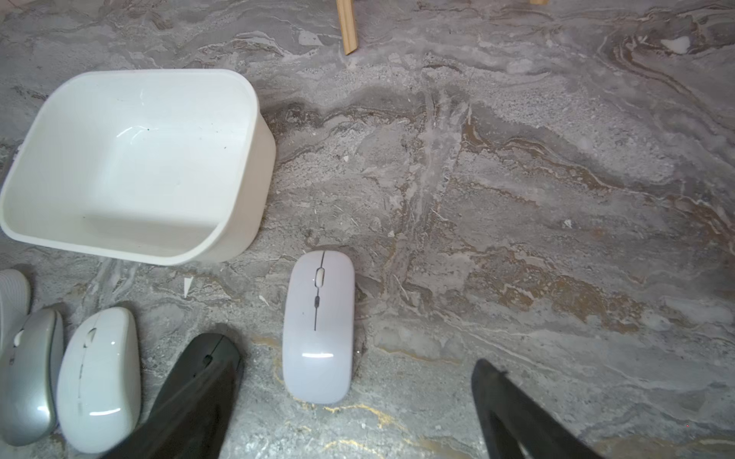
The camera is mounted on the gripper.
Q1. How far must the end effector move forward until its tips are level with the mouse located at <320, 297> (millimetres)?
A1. 97 millimetres

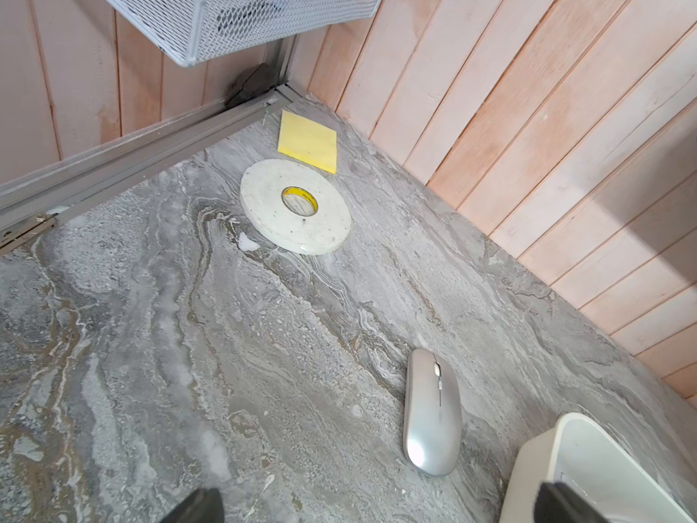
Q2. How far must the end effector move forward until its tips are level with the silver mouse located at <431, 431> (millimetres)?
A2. 154 millimetres

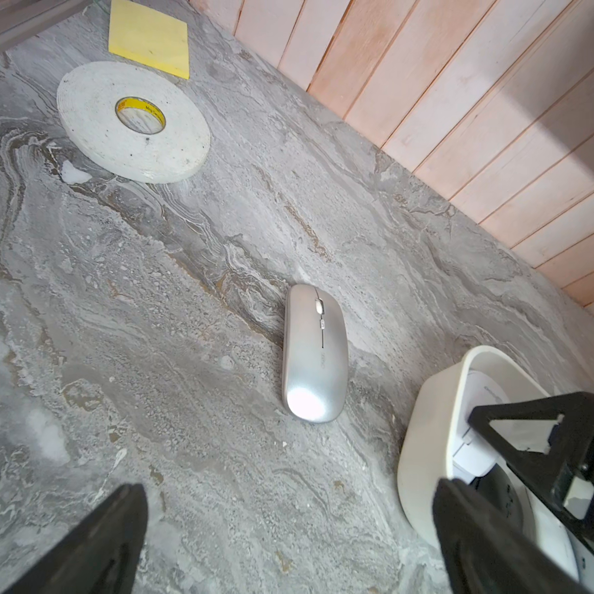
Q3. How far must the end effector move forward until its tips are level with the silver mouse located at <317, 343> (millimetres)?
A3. 157 millimetres

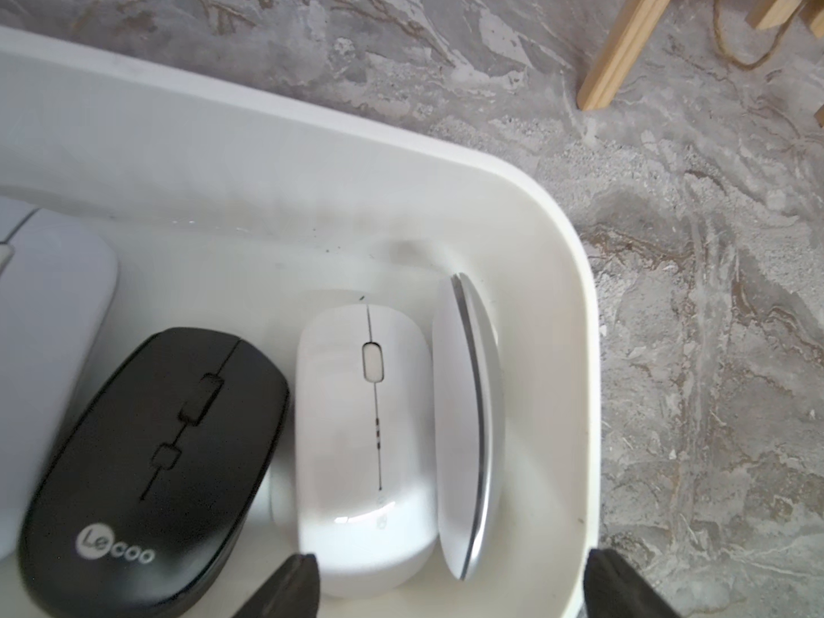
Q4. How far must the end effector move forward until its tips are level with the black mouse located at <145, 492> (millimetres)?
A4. 24 millimetres

